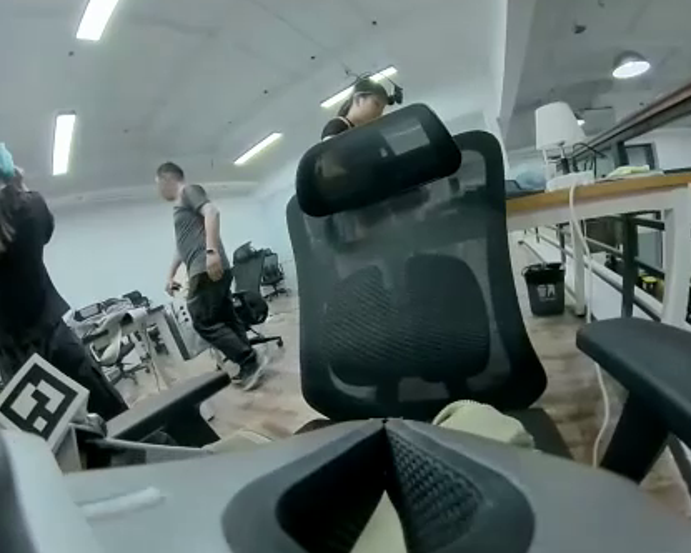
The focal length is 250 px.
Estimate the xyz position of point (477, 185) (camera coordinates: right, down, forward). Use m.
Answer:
(0.244, -0.178, 0.426)

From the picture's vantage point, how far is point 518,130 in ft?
15.043

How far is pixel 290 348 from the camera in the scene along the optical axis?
2286 mm

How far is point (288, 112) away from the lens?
4414 mm

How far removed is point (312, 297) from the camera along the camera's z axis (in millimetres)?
548

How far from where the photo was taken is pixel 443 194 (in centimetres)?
45.8

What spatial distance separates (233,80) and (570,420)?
5156 mm

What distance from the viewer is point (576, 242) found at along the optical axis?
1.065 meters

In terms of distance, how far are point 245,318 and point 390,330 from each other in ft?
6.388

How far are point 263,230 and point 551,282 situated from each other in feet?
19.055

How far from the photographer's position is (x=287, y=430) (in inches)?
44.70

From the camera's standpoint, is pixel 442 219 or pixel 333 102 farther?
pixel 333 102

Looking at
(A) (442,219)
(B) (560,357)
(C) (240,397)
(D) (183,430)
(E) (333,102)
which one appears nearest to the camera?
(D) (183,430)

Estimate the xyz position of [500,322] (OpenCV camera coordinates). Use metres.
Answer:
(0.253, 0.073, 0.360)

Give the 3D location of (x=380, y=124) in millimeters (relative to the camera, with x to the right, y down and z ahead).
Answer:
(63, -314, 476)

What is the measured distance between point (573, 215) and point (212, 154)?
6.216 metres

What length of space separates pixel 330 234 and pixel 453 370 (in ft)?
1.257

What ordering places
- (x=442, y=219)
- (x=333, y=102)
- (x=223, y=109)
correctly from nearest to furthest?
(x=442, y=219), (x=333, y=102), (x=223, y=109)

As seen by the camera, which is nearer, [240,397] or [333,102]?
[240,397]

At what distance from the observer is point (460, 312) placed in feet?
1.310

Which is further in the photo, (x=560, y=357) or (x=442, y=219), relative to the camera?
(x=560, y=357)

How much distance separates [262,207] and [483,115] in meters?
4.968

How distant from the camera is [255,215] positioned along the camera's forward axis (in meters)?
5.851
